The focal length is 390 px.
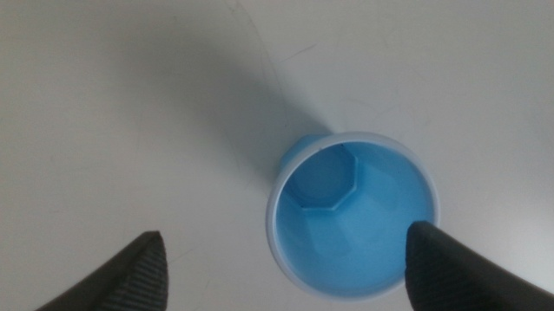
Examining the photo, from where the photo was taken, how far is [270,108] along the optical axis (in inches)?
8.79

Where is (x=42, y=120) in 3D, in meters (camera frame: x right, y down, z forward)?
(-0.124, -0.018, 0.209)

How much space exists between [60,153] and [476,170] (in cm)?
24.2

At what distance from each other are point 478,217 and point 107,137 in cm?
22.7

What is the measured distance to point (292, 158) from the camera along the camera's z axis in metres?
0.221

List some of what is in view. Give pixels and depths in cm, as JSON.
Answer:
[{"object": "cup", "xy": [346, 217], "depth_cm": 21.4}]

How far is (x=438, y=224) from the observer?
24.5 centimetres

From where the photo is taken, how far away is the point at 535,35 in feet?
0.768

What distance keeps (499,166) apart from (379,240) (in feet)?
0.378

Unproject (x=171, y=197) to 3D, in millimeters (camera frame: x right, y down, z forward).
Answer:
(-60, 24, 224)

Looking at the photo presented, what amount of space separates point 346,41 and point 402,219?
10.4cm

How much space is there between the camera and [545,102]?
0.242 meters

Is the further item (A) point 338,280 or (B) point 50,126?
(B) point 50,126

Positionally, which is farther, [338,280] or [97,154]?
[97,154]

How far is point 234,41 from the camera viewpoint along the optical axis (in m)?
0.215

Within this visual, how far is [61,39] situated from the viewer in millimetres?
203

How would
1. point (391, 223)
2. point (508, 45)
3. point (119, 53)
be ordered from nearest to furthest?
point (391, 223), point (119, 53), point (508, 45)

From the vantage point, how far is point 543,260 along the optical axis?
0.261 m
